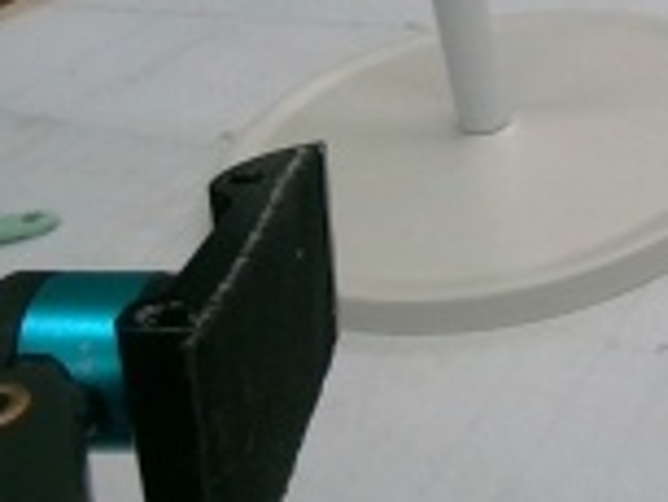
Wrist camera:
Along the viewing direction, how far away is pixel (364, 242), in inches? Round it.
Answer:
Roughly 12 in from the viewpoint.
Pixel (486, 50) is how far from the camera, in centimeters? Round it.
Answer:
Somewhere near 33 cm.
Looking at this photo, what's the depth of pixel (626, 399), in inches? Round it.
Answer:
9 in from the camera.
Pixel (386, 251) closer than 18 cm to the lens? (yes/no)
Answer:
No.
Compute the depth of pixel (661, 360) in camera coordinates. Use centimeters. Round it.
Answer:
The depth is 24 cm.
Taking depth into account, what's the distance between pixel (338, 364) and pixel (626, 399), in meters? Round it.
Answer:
Around 0.08 m, point to point.
